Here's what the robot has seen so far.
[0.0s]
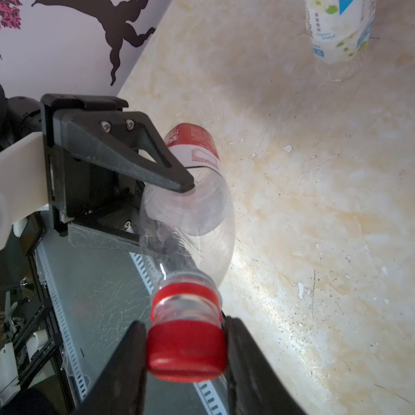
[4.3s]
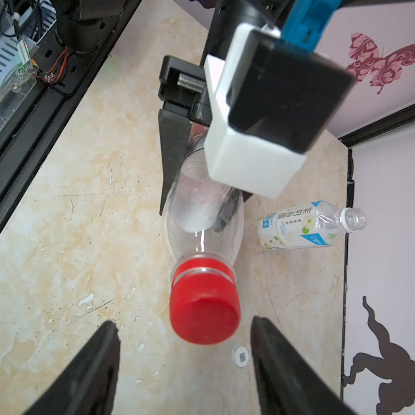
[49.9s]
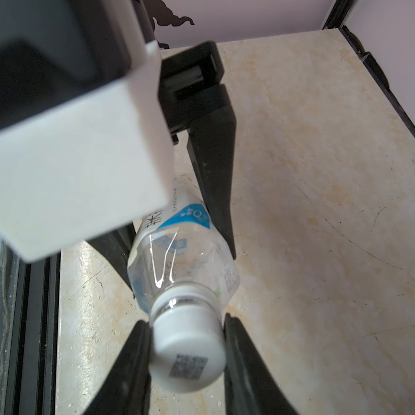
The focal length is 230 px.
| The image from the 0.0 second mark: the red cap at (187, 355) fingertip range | 18 millimeters. |
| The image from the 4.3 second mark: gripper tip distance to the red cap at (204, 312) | 11 millimeters. |
